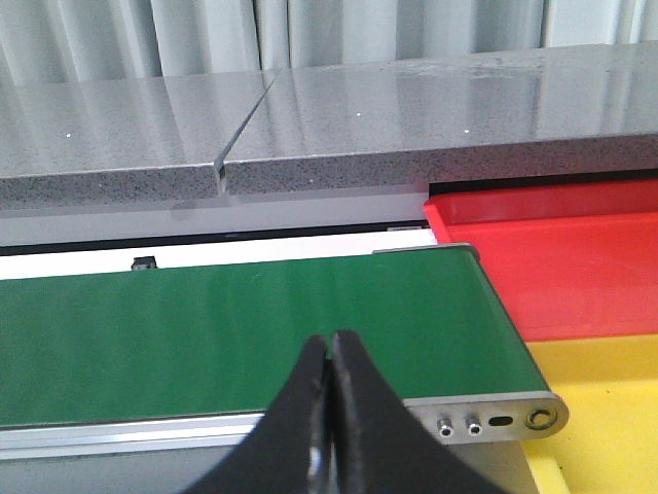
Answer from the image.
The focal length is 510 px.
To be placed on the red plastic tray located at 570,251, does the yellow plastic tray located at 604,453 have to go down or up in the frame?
up

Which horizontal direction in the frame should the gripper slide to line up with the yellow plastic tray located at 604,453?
right

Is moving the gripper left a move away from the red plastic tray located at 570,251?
Yes.

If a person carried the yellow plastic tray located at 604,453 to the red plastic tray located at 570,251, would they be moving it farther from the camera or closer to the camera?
farther

